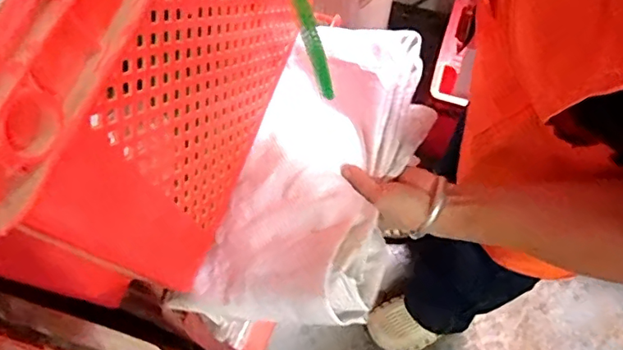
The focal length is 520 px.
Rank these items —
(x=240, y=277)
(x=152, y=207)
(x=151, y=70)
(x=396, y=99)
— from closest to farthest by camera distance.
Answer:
(x=151, y=70)
(x=152, y=207)
(x=240, y=277)
(x=396, y=99)

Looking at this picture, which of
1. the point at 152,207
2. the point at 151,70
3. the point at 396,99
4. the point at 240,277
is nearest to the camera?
the point at 151,70

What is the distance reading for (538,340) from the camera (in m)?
1.21

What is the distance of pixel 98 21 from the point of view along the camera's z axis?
1.003ft

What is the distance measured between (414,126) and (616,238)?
9.05 inches

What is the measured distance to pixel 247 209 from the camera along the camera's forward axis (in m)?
0.51

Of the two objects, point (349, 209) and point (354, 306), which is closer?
point (354, 306)

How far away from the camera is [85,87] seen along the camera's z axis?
1.004 ft

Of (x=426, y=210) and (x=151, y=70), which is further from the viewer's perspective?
(x=426, y=210)

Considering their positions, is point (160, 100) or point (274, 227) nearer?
point (160, 100)

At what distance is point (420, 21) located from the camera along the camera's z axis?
60.58 inches

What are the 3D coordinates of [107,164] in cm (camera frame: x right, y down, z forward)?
(-13.6, -0.7, 35.0)

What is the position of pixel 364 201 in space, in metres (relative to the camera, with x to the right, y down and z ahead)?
(0.049, 0.025, 0.490)

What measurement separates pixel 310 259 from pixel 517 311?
3.168 ft

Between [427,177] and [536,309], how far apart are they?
890 mm

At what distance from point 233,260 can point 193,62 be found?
7.15 inches

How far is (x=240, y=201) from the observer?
52.3 centimetres

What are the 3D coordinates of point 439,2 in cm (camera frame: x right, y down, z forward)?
(37.9, -51.2, 154.5)

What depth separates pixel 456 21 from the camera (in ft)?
3.93

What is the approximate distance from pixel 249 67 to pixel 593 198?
32.5 cm

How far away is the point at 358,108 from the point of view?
538 millimetres

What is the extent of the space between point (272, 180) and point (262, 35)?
14.4 centimetres

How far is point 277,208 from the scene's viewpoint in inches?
19.49
